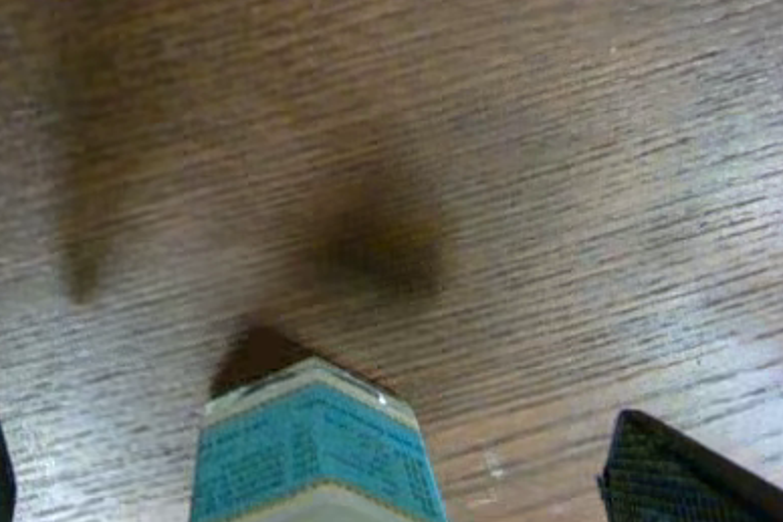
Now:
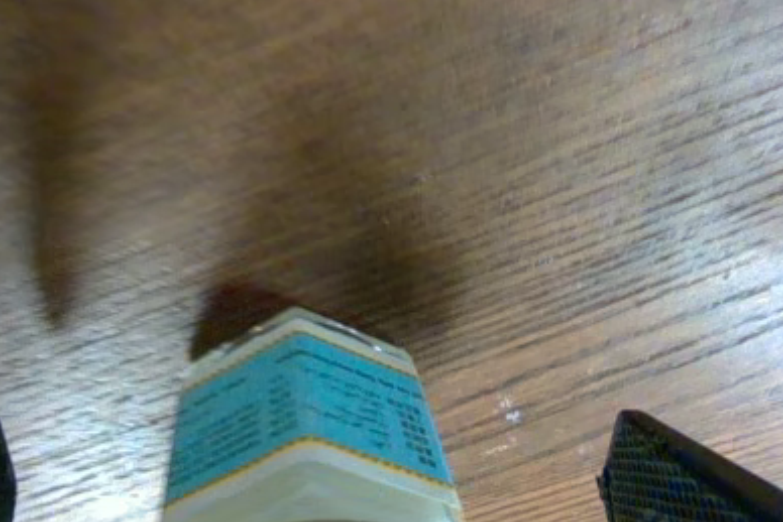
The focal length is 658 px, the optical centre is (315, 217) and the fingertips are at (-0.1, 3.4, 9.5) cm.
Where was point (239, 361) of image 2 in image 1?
[260, 404]
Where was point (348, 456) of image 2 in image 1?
[364, 501]
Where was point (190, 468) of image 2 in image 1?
[215, 501]
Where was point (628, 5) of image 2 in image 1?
[635, 118]
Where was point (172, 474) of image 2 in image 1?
[196, 506]
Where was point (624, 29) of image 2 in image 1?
[630, 138]
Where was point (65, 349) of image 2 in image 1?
[94, 378]
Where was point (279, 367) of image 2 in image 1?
[300, 413]
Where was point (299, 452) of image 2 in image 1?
[322, 494]
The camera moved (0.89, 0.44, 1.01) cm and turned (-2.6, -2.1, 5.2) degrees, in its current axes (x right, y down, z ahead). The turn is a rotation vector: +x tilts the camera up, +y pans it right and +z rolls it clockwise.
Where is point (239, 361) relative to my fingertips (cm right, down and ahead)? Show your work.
Match in image 1: (260, 404)
Lens distortion: small
Corrected for the turn = (260, 404) rotated by (2.6, 2.1, -5.2) degrees = (300, 375)
Shift in x = 300 - 239 = 61 px
Pixels from centre = 300 - 315 = -15 px
Depth = (focal length · move right - pixels from centre · move ahead) / shift = (658 · 0.89 - (-15) · 1.01) / 61 = (585.62 - (-15.15)) / 61 = 600.77 / 61 = 9.8 cm
Right of the camera = (x - centre x) · depth / focal length = (239 - 315) · 9.8 / 658 = -1.1 cm
Down from the camera = (y - centre y) · depth / focal length = (361 - 217) · 9.8 / 658 = 2.1 cm
Offset = (right, down, depth) - fingertips = (-1.1, 2.1, 9.8) - (-0.1, 3.4, 9.5) = (-1.0, -1.3, 0.3) cm
Between the fingers? maybe
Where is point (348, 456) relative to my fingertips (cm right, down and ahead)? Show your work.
Match in image 1: (364, 501)
Lens distortion: small
Corrected for the turn = (364, 501) rotated by (2.6, 2.1, -5.2) degrees = (411, 461)
Shift in x = 411 - 348 = 63 px
Pixels from centre = 411 - 315 = 96 px
Depth = (focal length · move right - pixels from centre · move ahead) / shift = (658 · 0.89 - 96 · 1.01) / 63 = (585.62 - 96.96) / 63 = 488.66 / 63 = 7.8 cm
Right of the camera = (x - centre x) · depth / focal length = (348 - 315) · 7.8 / 658 = 0.4 cm
Down from the camera = (y - centre y) · depth / focal length = (456 - 217) · 7.8 / 658 = 2.8 cm
Offset = (right, down, depth) - fingertips = (0.4, 2.8, 7.8) - (-0.1, 3.4, 9.5) = (0.5, -0.6, -1.7) cm
Between the fingers? maybe
